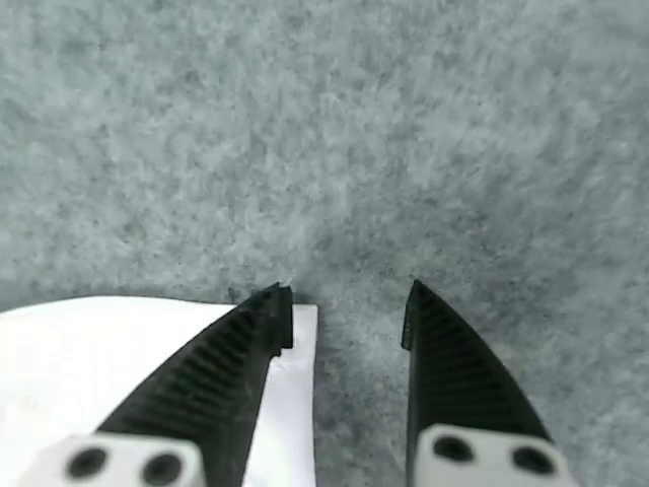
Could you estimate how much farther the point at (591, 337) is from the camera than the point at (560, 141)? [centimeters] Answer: 2.2 centimetres.
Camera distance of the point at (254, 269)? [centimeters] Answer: 12.7 centimetres.
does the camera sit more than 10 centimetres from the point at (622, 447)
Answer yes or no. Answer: Yes.
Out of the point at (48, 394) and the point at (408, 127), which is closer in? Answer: The point at (408, 127).
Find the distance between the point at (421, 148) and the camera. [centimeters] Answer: 11.4 centimetres.
